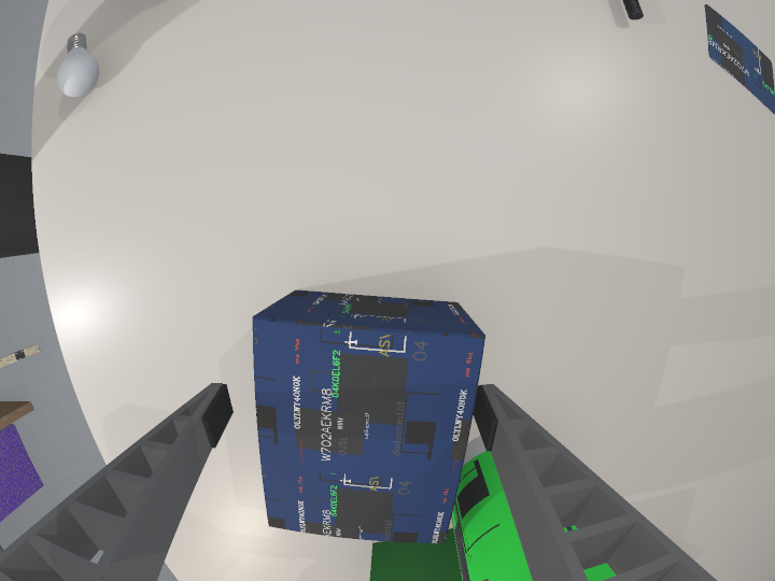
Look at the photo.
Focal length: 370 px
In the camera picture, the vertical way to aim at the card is up.
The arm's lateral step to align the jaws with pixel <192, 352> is 9 cm left.
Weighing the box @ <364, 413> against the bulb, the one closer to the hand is the box.
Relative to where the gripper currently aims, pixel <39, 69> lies 25 cm left and 19 cm up.
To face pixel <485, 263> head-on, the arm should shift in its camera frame up.
